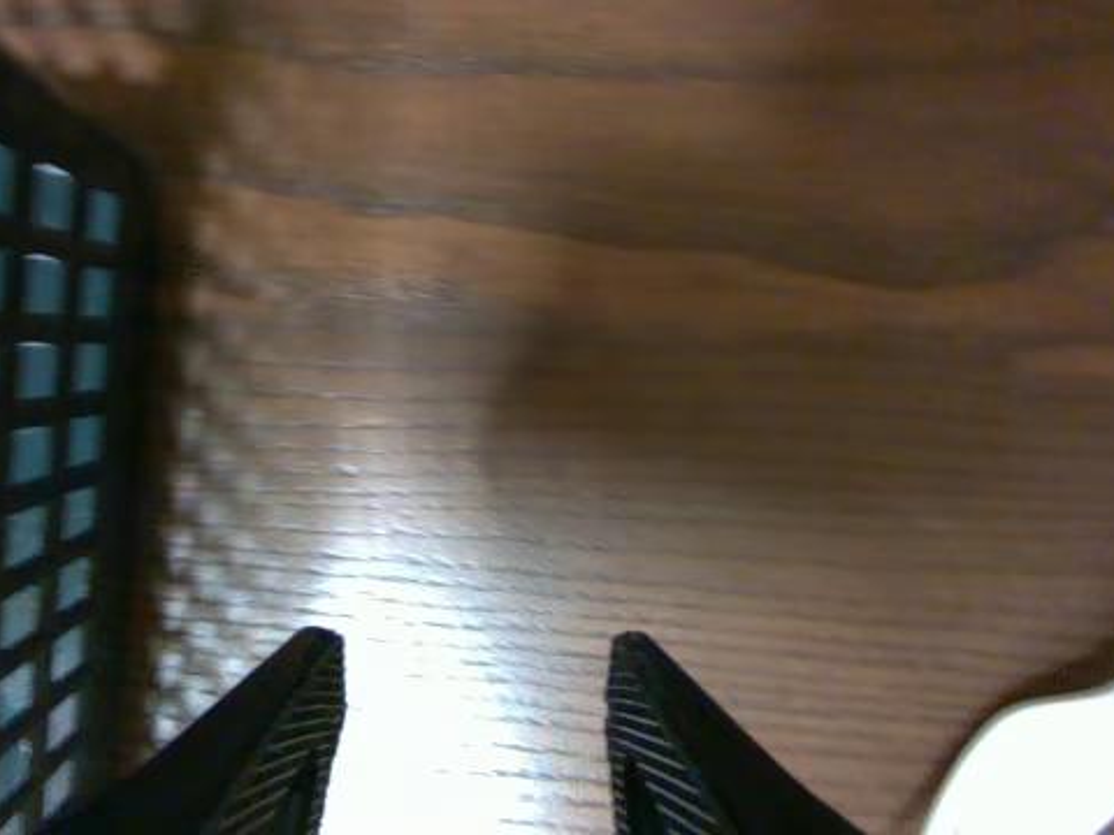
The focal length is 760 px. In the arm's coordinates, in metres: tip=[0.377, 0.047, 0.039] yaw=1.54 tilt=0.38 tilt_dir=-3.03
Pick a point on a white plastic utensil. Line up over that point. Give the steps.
White plastic utensil: pixel (1064, 757)
Going straight down, the gripper lands at: (487, 581)
Error right in the picture: about 0.104 m
Error up in the picture: about -0.029 m
Picture right, in the arm's axes = (cos(yaw), sin(yaw)) = (cos(1.54), sin(1.54)) = (0.031, 1.000)
Picture up, in the arm's axes = (-sin(yaw), cos(yaw)) = (-1.000, 0.031)
Move = error right * picture right + error up * picture up = 0.104 * (0.031, 1.000) + (-0.029) * (-1.000, 0.031) = (0.032, 0.103) m
Target = tip + move = (0.377, 0.047) + (0.032, 0.103) = (0.409, 0.150) m
Distance to move = sqrt(0.032^2 + 0.103^2) = 0.108 m
Lined up before the move (within 0.02 m)? 0.108 >= 0.02, so no
